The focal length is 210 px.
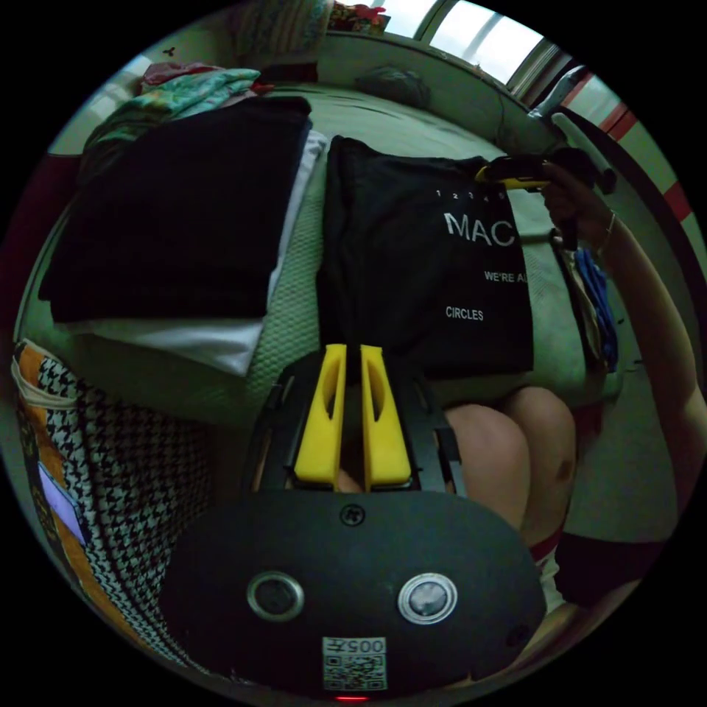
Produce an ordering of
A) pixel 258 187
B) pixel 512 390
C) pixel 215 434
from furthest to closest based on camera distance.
pixel 215 434
pixel 512 390
pixel 258 187

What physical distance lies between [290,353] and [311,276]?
10.0cm

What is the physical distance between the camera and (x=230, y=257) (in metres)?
0.18

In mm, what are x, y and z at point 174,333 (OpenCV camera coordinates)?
(-196, -27, 166)

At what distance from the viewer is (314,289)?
24.0 centimetres

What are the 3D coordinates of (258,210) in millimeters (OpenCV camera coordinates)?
(-116, -173, 188)

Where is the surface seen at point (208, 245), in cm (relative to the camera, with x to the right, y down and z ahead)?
(-15.6, -11.7, 16.1)

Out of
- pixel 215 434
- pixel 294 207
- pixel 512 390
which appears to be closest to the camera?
pixel 294 207

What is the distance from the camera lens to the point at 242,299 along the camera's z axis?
0.19 meters

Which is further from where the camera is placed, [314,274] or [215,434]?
[215,434]

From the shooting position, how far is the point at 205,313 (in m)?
0.18

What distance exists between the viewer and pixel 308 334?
0.23 m

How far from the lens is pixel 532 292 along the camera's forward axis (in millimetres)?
355

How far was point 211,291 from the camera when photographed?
17.2 centimetres

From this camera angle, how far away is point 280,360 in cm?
22.2

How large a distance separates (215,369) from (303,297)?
0.437 feet

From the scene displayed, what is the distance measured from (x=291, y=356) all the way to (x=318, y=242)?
156mm

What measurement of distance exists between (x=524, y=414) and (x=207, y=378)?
0.45 metres

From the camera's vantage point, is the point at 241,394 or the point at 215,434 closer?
the point at 241,394

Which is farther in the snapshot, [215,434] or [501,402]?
[215,434]

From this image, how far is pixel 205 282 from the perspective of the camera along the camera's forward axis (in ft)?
0.55

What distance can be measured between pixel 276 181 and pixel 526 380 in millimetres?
500

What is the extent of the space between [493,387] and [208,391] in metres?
0.40
